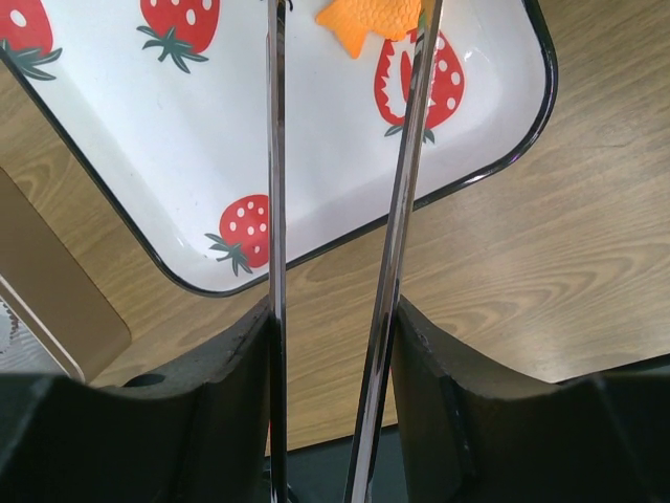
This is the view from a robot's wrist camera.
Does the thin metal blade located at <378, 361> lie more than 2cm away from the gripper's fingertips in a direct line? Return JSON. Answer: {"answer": true}
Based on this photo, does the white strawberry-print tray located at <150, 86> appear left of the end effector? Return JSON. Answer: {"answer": true}
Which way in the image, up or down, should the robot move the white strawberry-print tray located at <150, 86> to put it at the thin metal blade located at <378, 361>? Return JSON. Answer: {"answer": "down"}
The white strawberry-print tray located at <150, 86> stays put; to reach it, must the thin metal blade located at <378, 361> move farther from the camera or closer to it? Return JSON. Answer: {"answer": "farther"}
